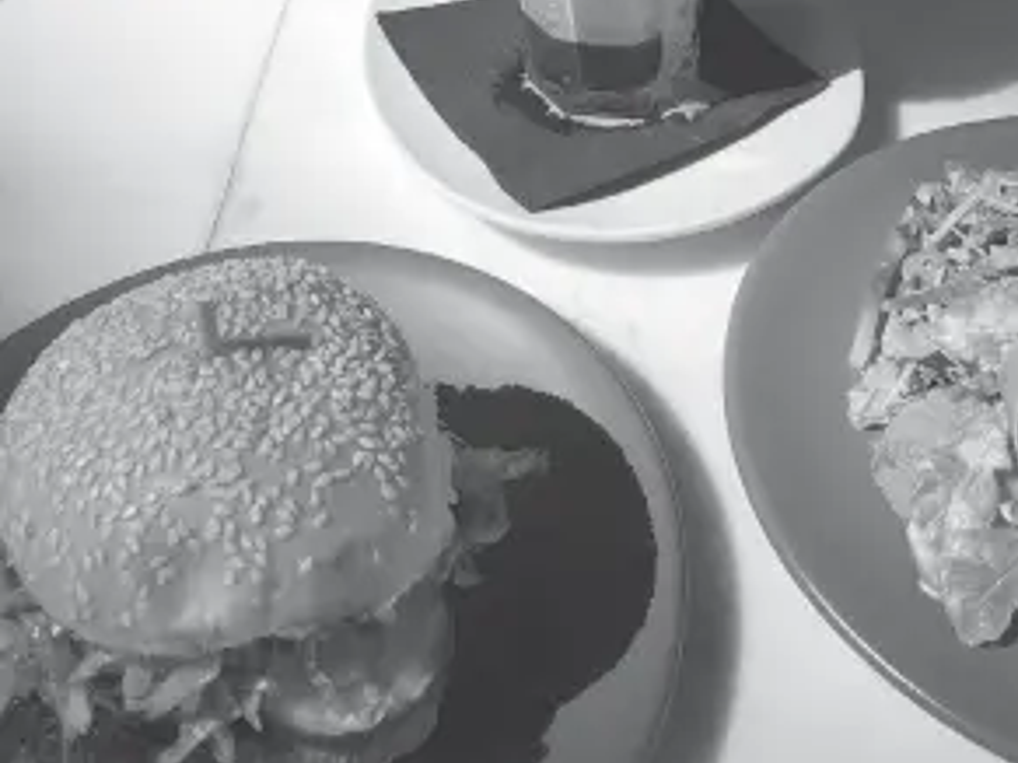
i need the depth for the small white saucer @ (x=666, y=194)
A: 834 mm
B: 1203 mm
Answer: A
